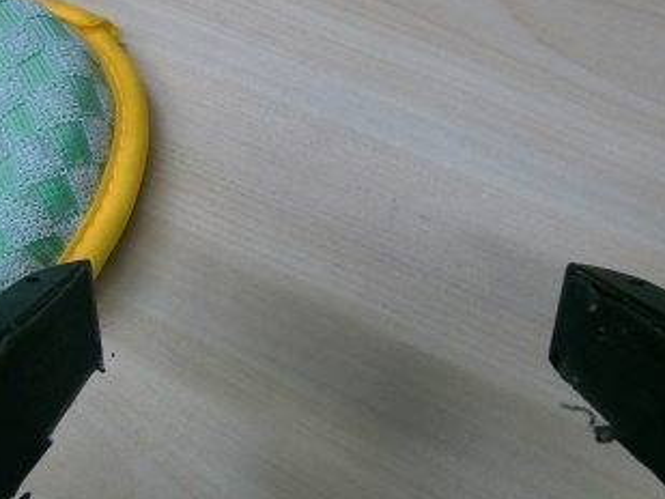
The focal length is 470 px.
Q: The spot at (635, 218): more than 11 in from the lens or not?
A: no
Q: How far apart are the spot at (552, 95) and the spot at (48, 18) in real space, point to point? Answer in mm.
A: 157 mm
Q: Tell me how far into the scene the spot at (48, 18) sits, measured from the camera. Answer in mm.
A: 129 mm
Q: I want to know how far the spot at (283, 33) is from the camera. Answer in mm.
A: 161 mm
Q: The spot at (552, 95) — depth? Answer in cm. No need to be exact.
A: 16 cm
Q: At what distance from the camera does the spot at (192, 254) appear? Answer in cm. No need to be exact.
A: 14 cm
